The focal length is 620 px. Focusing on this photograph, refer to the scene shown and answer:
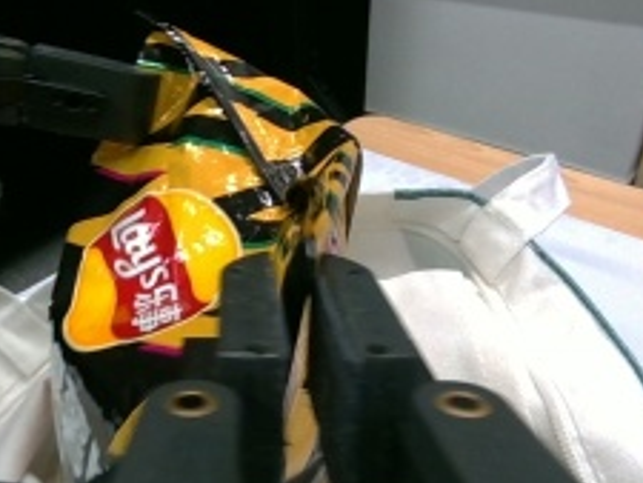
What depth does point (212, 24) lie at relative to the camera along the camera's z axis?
53.59 inches

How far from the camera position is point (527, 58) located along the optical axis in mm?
1477

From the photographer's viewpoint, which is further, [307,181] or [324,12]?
[324,12]

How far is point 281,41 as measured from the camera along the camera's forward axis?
1.464 m

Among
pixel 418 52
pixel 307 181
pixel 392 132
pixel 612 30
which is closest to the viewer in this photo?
pixel 307 181

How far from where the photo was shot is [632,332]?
353mm

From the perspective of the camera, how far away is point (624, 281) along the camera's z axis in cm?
38.8

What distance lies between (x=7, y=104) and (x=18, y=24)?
3.556 ft

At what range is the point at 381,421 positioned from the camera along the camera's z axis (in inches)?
3.08

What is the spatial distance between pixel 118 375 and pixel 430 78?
159.9 centimetres

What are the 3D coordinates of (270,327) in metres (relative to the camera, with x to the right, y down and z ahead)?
(-0.007, 0.012, 0.085)

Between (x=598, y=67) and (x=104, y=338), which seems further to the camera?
(x=598, y=67)

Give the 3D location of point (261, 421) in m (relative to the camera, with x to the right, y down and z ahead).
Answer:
(-0.008, 0.023, 0.077)

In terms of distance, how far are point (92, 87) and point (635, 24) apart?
1.379m

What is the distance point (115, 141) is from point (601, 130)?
1.452 metres

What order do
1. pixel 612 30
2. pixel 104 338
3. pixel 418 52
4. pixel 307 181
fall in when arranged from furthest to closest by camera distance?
pixel 418 52
pixel 612 30
pixel 307 181
pixel 104 338

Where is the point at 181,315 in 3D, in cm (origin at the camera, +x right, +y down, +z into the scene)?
(-3.2, 1.7, 13.6)

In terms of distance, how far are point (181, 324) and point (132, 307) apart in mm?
15

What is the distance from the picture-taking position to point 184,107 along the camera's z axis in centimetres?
18.6

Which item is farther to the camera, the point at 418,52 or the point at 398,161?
the point at 418,52

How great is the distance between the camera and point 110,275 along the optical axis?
15.3 cm

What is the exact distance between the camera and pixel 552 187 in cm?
28.2

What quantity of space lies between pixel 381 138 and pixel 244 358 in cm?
51.7
